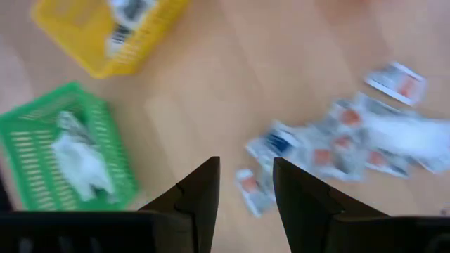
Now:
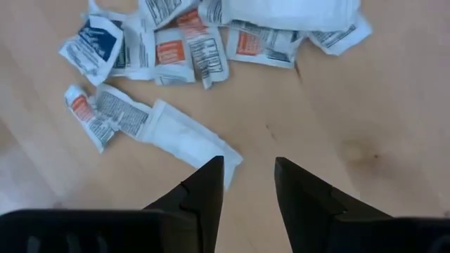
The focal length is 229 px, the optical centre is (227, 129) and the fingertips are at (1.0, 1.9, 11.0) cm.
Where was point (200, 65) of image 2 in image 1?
[343, 167]
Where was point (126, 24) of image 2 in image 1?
[297, 136]
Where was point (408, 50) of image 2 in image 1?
out of view
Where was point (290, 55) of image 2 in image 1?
[405, 170]
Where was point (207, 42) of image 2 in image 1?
[346, 152]
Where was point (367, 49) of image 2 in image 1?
out of view
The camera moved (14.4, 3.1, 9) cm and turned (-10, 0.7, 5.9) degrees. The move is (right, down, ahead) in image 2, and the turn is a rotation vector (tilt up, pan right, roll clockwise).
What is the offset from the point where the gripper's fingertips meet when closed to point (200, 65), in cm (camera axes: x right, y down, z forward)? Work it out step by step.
Same point in image 1: (343, 167)
Lens distortion: small
With the camera's turn undone = (343, 167) rotated by (10, -0.7, -5.9) degrees = (340, 115)
Disparity in x = 340 - 200 = 140 px
Pixels from centre = 340 - 227 = 113 px
Depth = (focal length · move right - pixels from centre · move ahead) / disparity = (229 · 14.4 - 113 · 9) / 140 = (3297.6 - 1017) / 140 = 2280.6 / 140 = 16.3 cm
Right of the camera = (x - centre x) · depth / focal length = (200 - 227) · 16.3 / 229 = -1.9 cm
Down from the camera = (y - centre y) · depth / focal length = (65 - 129) · 16.3 / 229 = -4.6 cm
From the fingertips = (right, down, depth) - fingertips = (-1.9, -4.6, 16.3) - (1.0, 1.9, 11.0) = (-2.9, -6.5, 5.3) cm
Between the fingers? no
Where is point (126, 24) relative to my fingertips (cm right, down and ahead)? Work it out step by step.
Same point in image 1: (297, 136)
Lens distortion: small
With the camera's turn undone = (297, 136) rotated by (10, -0.7, -5.9) degrees = (293, 89)
Disparity in x = 293 - 126 = 167 px
Pixels from centre = 293 - 227 = 66 px
Depth = (focal length · move right - pixels from centre · move ahead) / disparity = (229 · 14.4 - 66 · 9) / 167 = (3297.6 - 594) / 167 = 2703.6 / 167 = 16.2 cm
Right of the camera = (x - centre x) · depth / focal length = (126 - 227) · 16.2 / 229 = -7.1 cm
Down from the camera = (y - centre y) · depth / focal length = (24 - 129) · 16.2 / 229 = -7.4 cm
From the fingertips = (right, down, depth) - fingertips = (-7.1, -7.4, 16.2) - (1.0, 1.9, 11.0) = (-8.1, -9.3, 5.2) cm
Between the fingers? no
